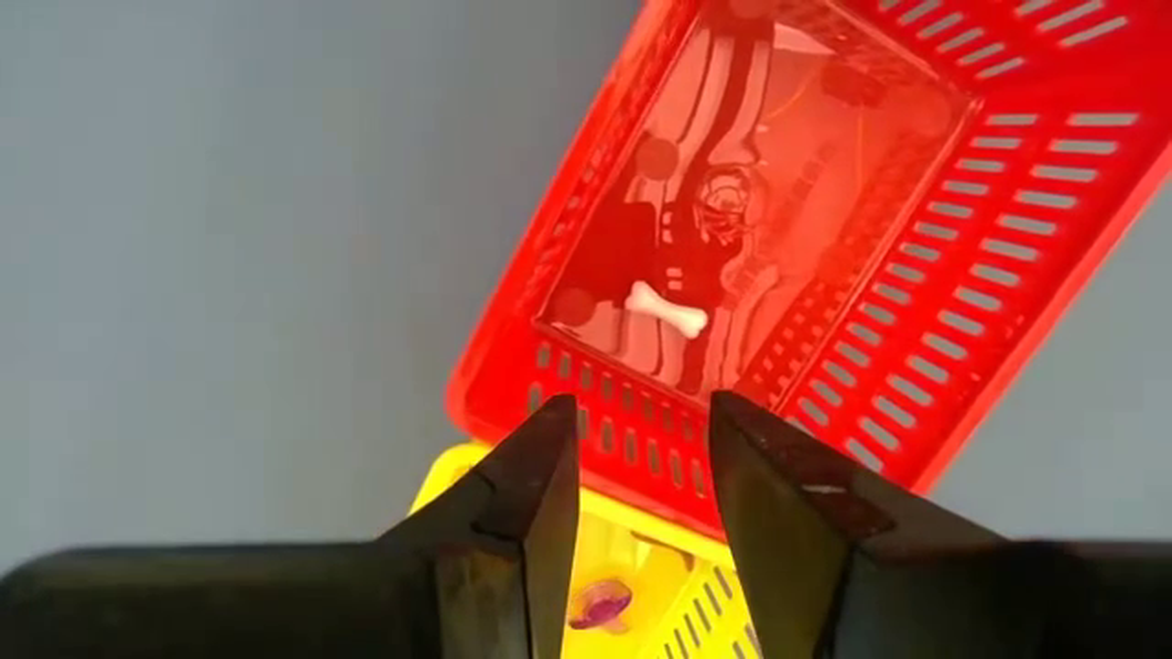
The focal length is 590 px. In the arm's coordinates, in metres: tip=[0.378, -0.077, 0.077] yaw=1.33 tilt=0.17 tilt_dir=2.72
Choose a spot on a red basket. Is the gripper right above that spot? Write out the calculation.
Red basket: pixel (861, 176)
Where the gripper would land: (609, 340)
Gap right in the image ≈ 0.075 m
Gap up in the image ≈ 0.050 m
Image right, in the arm's axes = (cos(yaw), sin(yaw)) = (cos(1.33), sin(1.33)) = (0.238, 0.971)
Image up, in the arm's axes = (-sin(yaw), cos(yaw)) = (-0.971, 0.238)
Move = gap right * image right + gap up * image up = 0.075 * (0.238, 0.971) + 0.050 * (-0.971, 0.238) = (-0.031, 0.085) m
Goal = tip + move = (0.378, -0.077) + (-0.031, 0.085) = (0.347, 0.008) m
Distance to move = sqrt((-0.031)^2 + 0.085^2) = 0.090 m
Lined up (within 0.02 m)? 0.090 >= 0.02, so no
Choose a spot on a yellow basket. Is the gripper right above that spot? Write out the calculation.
Yellow basket: pixel (682, 621)
Where the gripper would land: (609, 340)
Gap right in the image ≈ 0.026 m
Gap up in the image ≈ -0.099 m
Image right, in the arm's axes = (cos(yaw), sin(yaw)) = (cos(1.33), sin(1.33)) = (0.238, 0.971)
Image up, in the arm's axes = (-sin(yaw), cos(yaw)) = (-0.971, 0.238)
Move = gap right * image right + gap up * image up = 0.026 * (0.238, 0.971) + (-0.099) * (-0.971, 0.238) = (0.102, 0.002) m
Goal = tip + move = (0.378, -0.077) + (0.102, 0.002) = (0.480, -0.075) m
Distance to move = sqrt(0.102^2 + 0.002^2) = 0.102 m
Lined up (within 0.02 m)? 0.102 >= 0.02, so no
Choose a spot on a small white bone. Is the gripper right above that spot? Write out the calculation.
Small white bone: pixel (682, 317)
Where the gripper would land: (609, 340)
Gap right in the image ≈ 0.022 m
Gap up in the image ≈ 0.008 m
Image right, in the arm's axes = (cos(yaw), sin(yaw)) = (cos(1.33), sin(1.33)) = (0.238, 0.971)
Image up, in the arm's axes = (-sin(yaw), cos(yaw)) = (-0.971, 0.238)
Move = gap right * image right + gap up * image up = 0.022 * (0.238, 0.971) + 0.008 * (-0.971, 0.238) = (-0.003, 0.023) m
Goal = tip + move = (0.378, -0.077) + (-0.003, 0.023) = (0.375, -0.054) m
Distance to move = sqrt((-0.003)^2 + 0.023^2) = 0.023 m
Lined up (within 0.02 m)? 0.023 >= 0.02, so no
